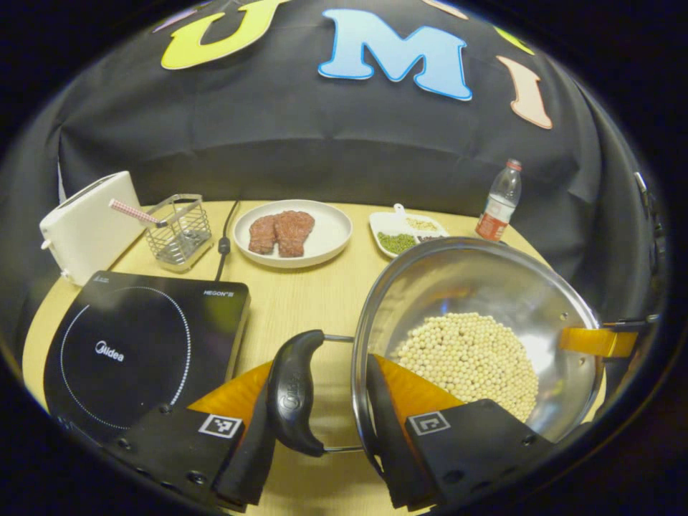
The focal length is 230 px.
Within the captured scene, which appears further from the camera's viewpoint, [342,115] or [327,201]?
[327,201]

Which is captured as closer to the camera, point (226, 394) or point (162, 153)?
point (226, 394)

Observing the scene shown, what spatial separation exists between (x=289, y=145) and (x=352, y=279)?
35.3cm

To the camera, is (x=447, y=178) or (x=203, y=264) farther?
(x=447, y=178)

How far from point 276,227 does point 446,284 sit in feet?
0.966

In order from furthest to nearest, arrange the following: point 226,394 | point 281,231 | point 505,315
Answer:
point 281,231 → point 505,315 → point 226,394

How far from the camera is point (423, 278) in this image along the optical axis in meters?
0.192

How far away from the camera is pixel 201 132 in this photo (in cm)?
37.1

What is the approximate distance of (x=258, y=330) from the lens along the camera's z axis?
0.243m

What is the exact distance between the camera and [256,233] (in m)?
0.386

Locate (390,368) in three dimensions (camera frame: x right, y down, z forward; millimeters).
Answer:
(28, 70, 114)

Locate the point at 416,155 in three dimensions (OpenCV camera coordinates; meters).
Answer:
(0.167, -0.259, 0.453)

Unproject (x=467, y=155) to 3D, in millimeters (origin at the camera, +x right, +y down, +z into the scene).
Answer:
(307, -281, 447)

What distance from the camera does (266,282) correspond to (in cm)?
30.9

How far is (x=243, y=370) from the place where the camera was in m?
0.196

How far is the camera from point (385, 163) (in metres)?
0.461

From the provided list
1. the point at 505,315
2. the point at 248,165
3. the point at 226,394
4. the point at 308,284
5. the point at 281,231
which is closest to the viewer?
the point at 226,394

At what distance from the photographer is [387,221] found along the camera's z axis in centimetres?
44.7

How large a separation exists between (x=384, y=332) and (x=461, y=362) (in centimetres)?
8.5

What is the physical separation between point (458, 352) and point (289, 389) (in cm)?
16.3

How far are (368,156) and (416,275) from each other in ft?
1.237

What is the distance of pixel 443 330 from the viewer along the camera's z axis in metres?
0.198

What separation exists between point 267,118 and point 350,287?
422 millimetres
